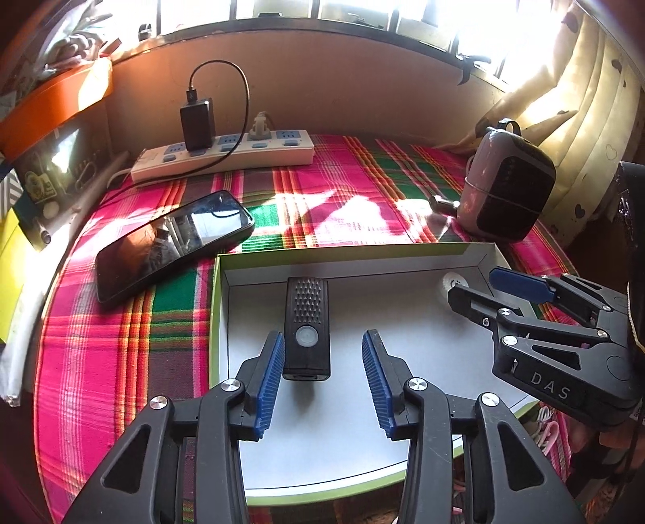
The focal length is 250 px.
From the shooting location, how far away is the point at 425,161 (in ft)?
1.242

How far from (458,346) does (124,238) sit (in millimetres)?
314

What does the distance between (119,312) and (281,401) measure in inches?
5.77

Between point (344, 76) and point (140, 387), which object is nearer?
point (140, 387)

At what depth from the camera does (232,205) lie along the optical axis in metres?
0.222

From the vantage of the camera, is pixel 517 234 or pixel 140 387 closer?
pixel 140 387

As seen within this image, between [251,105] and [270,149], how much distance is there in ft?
0.553

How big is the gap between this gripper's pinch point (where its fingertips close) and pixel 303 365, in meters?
0.018

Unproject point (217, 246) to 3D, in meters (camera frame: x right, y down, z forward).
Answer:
(-0.089, -0.023, 0.196)

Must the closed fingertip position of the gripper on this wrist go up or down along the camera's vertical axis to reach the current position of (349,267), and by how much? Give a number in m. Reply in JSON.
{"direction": "up", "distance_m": 0.040}

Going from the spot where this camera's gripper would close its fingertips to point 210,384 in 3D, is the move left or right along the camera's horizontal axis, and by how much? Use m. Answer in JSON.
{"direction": "left", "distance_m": 0.053}

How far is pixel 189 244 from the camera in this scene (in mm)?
187

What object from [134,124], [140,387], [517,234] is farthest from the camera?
[134,124]

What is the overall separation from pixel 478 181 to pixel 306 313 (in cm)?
22.0

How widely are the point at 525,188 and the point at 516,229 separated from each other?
0.190 feet

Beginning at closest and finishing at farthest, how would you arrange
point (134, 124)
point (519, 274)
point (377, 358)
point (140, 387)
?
1. point (377, 358)
2. point (140, 387)
3. point (519, 274)
4. point (134, 124)

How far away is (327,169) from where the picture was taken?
0.304 m

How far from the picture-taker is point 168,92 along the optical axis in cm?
28.5

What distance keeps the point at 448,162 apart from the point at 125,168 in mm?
606

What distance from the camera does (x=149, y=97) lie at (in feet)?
0.910

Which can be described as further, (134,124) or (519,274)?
(134,124)

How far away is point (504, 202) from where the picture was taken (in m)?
0.208

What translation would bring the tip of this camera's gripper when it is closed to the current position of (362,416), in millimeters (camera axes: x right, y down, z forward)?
(25, 52, 2)

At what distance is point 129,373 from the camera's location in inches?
4.94

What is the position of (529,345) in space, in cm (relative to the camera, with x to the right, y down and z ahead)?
(8.8, 3.0, 7.5)

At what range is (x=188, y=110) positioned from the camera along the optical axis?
221 millimetres

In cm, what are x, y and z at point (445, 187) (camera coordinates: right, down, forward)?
(18.5, -13.0, 32.6)
